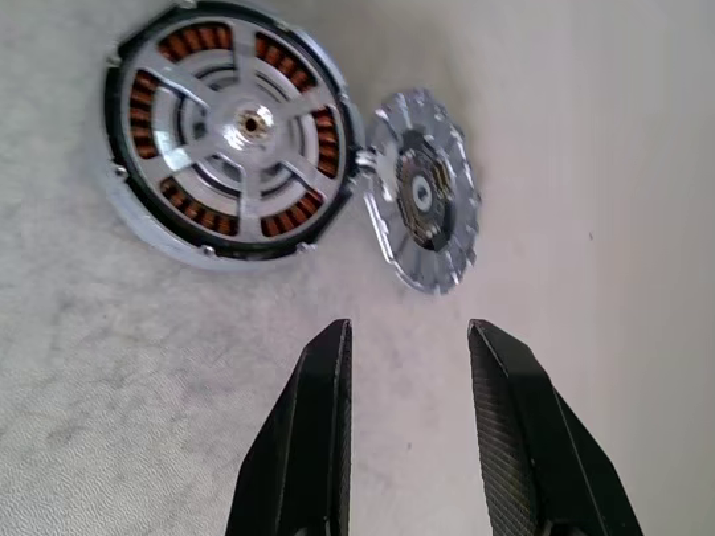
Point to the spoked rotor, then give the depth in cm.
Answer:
(242, 123), 16.6 cm

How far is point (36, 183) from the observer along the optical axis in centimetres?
15.8

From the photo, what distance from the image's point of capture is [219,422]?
0.18m

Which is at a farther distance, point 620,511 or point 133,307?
point 133,307

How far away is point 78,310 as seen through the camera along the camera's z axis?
15.8 centimetres

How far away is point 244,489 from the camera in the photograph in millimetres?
67

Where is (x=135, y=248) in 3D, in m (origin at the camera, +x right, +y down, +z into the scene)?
(-0.072, -0.007, 0.167)

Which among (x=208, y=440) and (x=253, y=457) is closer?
(x=253, y=457)

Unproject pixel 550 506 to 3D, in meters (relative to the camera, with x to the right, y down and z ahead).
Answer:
(0.024, 0.029, 0.064)

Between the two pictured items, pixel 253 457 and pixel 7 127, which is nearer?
pixel 253 457

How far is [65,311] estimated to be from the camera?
0.16 meters

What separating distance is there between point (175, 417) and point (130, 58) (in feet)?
0.37

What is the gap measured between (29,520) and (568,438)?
148mm

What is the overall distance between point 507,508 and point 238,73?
0.15 metres

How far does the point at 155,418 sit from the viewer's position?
16.6 cm

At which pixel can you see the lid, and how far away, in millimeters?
(423, 191), 234 millimeters

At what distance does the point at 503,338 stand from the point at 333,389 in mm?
34

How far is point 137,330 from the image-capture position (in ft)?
0.54

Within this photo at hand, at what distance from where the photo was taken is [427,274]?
0.23 metres
